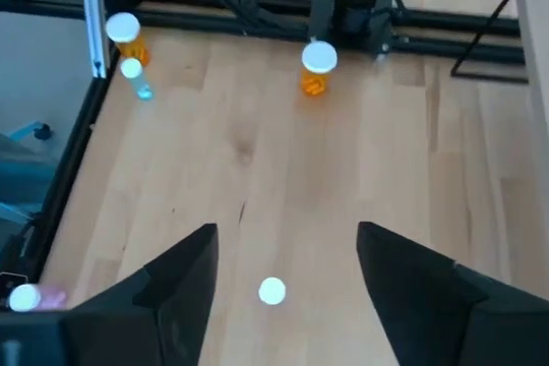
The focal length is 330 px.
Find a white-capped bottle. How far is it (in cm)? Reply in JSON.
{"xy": [272, 291], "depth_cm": 33.1}
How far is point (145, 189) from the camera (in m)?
0.441
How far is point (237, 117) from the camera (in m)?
0.476
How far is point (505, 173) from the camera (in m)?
0.435
